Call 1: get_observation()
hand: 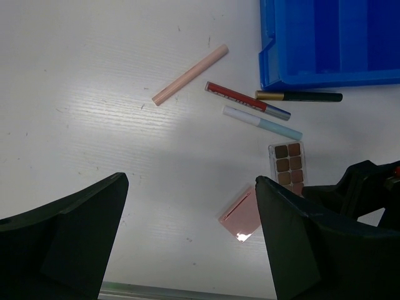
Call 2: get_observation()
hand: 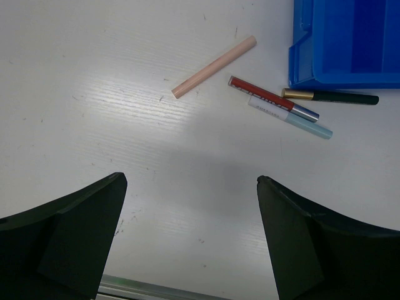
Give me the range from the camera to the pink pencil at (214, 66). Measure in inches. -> 12.9
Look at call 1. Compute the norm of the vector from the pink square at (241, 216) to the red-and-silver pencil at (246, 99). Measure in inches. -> 6.8
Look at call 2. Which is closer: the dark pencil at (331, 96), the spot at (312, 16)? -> spot at (312, 16)
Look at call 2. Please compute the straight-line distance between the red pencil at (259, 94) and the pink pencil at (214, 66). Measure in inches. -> 2.8
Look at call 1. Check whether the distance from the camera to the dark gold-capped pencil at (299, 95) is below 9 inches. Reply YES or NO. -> NO.
